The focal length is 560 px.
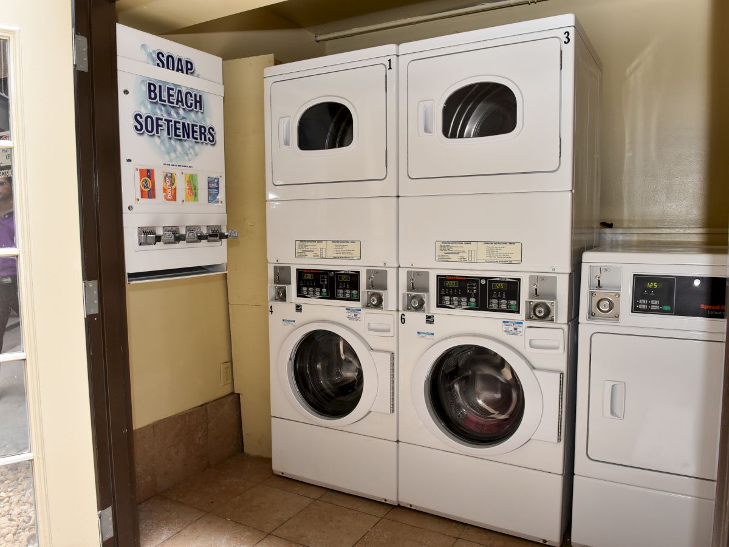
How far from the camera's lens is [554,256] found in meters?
2.26

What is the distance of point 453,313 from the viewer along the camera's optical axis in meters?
2.46

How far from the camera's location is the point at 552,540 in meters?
2.34

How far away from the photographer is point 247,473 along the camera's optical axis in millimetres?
3082

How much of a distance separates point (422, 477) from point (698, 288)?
1424mm

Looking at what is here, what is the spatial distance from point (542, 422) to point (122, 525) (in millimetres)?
1760

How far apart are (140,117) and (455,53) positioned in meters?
1.38

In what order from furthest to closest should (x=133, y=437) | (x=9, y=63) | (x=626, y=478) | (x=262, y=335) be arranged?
(x=262, y=335) → (x=133, y=437) → (x=626, y=478) → (x=9, y=63)

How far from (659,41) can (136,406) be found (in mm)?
3222

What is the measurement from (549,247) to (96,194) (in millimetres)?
1777

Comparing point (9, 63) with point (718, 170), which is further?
point (718, 170)

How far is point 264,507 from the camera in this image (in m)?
2.73

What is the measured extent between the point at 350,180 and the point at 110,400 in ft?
4.58

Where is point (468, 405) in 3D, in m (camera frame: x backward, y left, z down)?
(-2.57, -0.48, 0.61)

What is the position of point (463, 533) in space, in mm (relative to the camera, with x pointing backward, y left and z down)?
(-2492, -445, 1163)

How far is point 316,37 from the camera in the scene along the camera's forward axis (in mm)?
3926

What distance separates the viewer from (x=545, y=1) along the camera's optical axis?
124 inches

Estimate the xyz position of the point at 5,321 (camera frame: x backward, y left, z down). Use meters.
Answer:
(-1.89, 1.22, 0.16)

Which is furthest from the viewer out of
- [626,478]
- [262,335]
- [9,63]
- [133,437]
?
[262,335]

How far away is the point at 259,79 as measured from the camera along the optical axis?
303cm

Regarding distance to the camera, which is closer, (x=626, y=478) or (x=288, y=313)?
(x=626, y=478)

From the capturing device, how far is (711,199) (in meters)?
2.81

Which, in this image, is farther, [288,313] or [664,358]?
[288,313]
